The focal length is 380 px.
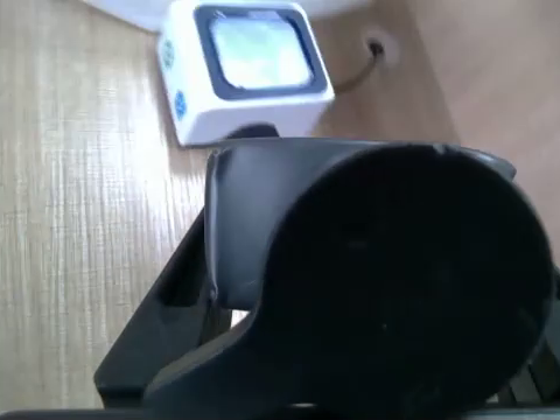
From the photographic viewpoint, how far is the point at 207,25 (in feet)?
0.934

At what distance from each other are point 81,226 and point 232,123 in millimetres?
125

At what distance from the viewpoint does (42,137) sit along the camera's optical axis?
0.270 meters

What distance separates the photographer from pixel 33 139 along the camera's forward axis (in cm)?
26.7

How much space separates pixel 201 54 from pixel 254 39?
4.4 cm

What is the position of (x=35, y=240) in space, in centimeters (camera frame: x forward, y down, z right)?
(24.6, 1.9, -14.9)

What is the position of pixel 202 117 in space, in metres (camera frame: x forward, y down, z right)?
(0.277, -0.066, -0.054)

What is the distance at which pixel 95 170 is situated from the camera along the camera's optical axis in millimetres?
276

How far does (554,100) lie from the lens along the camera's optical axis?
0.357m

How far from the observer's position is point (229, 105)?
0.271m

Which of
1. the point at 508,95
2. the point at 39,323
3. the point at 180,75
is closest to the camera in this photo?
the point at 39,323

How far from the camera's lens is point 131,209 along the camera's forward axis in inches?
10.88

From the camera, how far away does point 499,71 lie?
41.1 cm

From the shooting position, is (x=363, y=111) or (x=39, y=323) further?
(x=363, y=111)

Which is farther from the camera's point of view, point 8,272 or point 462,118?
point 462,118

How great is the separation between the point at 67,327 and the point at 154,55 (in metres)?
0.222

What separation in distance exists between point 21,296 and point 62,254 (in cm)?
3.1

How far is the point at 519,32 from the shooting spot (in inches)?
15.29

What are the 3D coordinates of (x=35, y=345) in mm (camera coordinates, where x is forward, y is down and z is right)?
(227, 77, -138)

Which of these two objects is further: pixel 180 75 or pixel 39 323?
pixel 180 75

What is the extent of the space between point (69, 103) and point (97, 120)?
0.85 inches

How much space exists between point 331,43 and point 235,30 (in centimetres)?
17.2

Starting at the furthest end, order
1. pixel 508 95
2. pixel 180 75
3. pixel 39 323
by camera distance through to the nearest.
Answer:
pixel 508 95, pixel 180 75, pixel 39 323
